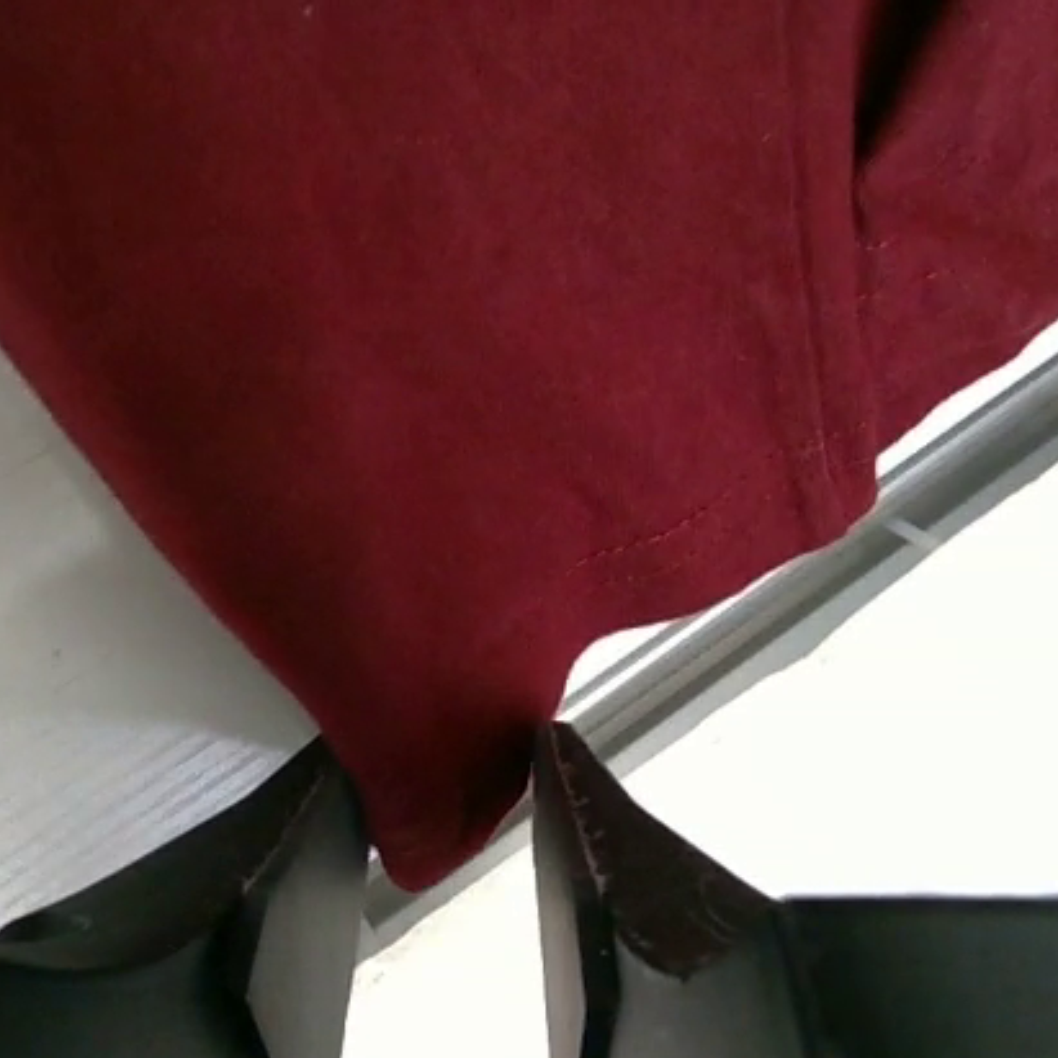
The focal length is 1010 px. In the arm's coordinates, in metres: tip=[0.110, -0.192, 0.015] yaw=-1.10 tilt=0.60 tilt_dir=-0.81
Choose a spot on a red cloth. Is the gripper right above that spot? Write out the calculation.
Red cloth: pixel (485, 328)
Spot straight below the gripper: (448, 741)
Offset right in the image: about 0.009 m
Offset up in the image: about 0.062 m
Image right, in the arm's axes = (cos(yaw), sin(yaw)) = (cos(-1.10), sin(-1.10)) = (0.454, -0.891)
Image up, in the arm's axes = (-sin(yaw), cos(yaw)) = (0.891, 0.454)
Move = offset right * image right + offset up * image up = 0.009 * (0.454, -0.891) + 0.062 * (0.891, 0.454) = (0.059, 0.020) m
New position = tip + move = (0.110, -0.192) + (0.059, 0.020) = (0.169, -0.172) m
Distance to move = sqrt(0.059^2 + 0.020^2) = 0.062 m
Lined up (within 0.02 m)? 0.062 >= 0.02, so no
